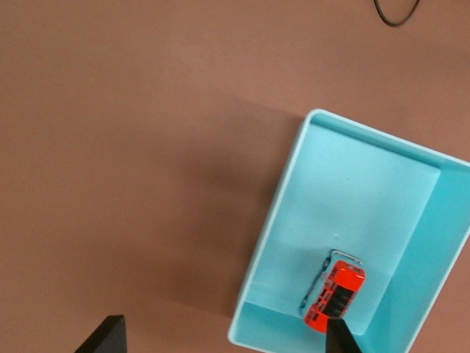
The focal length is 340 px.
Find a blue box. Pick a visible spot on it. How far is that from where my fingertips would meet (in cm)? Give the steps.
Where the fingertips would meet: at (229, 326), depth ≈ 16.4 cm
Blue box: at (374, 196), depth ≈ 50.5 cm
Forward = object depth − fingertip depth = 50.5 − 16.4 = 34.1 cm
Right of the fingertips ≈ 19.3 cm
Down from the fingertips ≈ -6.9 cm
Distance = √(forward² + right² + down²) = √(34.1² + 19.3² + (-6.9)²) = 39.8 cm
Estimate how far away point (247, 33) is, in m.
0.455
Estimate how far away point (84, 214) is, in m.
0.513
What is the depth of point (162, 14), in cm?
45.0
